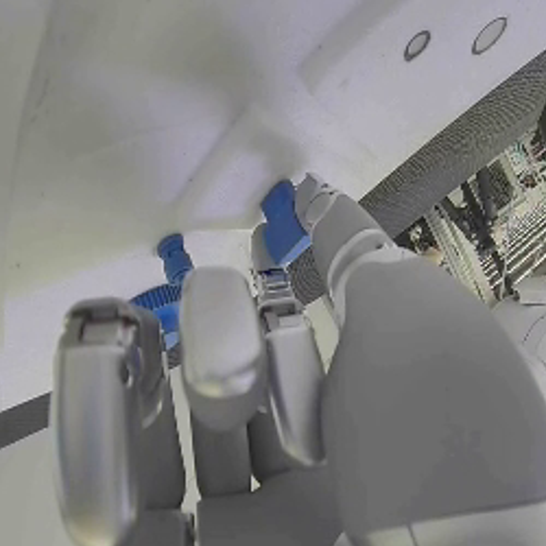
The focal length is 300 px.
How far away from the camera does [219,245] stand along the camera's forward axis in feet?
0.56

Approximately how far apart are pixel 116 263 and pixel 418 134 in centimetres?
19.1

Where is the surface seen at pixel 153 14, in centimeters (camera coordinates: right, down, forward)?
(-2.9, -4.5, 5.5)

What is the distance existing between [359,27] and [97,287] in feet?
0.46

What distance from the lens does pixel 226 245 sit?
177 millimetres

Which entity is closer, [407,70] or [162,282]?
[407,70]

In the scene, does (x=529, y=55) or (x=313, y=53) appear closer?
(x=313, y=53)

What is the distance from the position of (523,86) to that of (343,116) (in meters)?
0.27

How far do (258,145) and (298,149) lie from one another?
23 millimetres

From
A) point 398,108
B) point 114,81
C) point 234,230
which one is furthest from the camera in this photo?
point 234,230

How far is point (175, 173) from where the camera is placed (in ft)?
0.34

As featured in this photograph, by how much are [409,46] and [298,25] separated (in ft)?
0.16

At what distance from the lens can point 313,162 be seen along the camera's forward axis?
143mm

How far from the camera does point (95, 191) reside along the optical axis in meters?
0.09

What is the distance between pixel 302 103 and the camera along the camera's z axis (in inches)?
4.14

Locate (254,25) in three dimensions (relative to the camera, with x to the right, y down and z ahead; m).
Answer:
(-0.008, -0.053, 0.070)

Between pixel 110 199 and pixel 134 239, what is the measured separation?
29mm

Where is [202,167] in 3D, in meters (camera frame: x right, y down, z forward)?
(-0.027, -0.031, 0.109)

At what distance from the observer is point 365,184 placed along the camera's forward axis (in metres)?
0.21

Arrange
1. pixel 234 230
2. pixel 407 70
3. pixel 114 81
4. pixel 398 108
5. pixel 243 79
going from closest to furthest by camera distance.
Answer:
pixel 114 81 → pixel 243 79 → pixel 407 70 → pixel 398 108 → pixel 234 230

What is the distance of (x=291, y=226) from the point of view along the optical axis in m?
0.13

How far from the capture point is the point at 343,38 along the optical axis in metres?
0.09

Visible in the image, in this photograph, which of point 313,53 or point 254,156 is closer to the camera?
point 313,53
